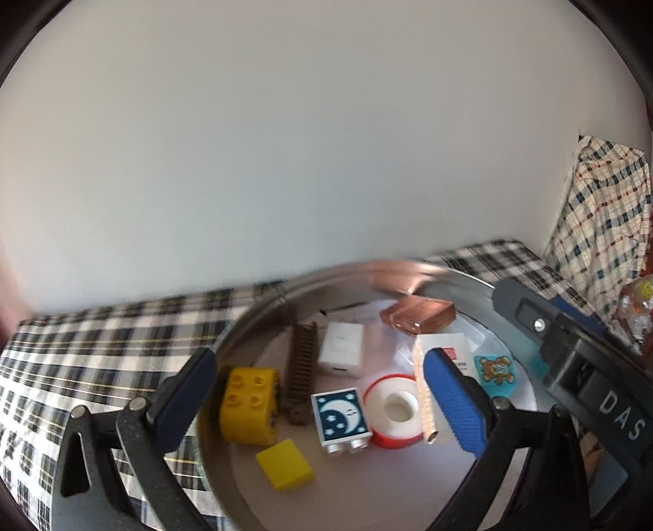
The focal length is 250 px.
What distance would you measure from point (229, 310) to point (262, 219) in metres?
0.117

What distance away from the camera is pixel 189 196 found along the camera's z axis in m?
0.260

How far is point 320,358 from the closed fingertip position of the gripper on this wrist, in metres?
0.072

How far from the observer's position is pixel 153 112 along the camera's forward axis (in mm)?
192

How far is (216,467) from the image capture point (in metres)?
0.108

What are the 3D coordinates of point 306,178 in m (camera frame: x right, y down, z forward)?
(-0.015, -0.118, 0.278)

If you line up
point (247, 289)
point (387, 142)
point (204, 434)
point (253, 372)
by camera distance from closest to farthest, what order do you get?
point (204, 434)
point (253, 372)
point (387, 142)
point (247, 289)

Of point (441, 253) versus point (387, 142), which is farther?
point (441, 253)

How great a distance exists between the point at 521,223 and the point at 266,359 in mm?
527

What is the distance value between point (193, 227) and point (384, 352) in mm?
261

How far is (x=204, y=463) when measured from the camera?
9.7cm

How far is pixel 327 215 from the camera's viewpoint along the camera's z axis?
306 mm

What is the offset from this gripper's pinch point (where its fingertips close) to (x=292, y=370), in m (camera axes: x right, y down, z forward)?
(-0.021, 0.037, 0.058)

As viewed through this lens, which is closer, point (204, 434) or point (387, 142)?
point (204, 434)

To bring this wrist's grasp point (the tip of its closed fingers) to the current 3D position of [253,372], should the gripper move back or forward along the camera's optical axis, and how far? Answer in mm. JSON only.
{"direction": "forward", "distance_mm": 35}

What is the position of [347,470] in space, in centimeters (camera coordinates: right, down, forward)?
(1.9, 13.1, 13.4)

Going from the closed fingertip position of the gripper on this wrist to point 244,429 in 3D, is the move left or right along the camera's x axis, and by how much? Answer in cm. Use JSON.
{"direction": "left", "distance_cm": 4.7}

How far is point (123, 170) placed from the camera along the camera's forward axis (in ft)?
0.717

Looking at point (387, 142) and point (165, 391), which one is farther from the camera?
point (387, 142)

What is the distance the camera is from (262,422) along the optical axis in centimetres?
13.4

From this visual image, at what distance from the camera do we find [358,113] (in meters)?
0.241

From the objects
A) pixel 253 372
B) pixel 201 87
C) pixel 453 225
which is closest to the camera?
pixel 253 372

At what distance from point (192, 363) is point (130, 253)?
29.5 centimetres

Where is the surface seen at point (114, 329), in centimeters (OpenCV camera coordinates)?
(-28.4, 6.9, 25.5)

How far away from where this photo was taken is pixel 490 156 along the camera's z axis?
292mm

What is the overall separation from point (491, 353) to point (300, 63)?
1.170 ft

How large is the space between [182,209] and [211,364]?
0.802 ft
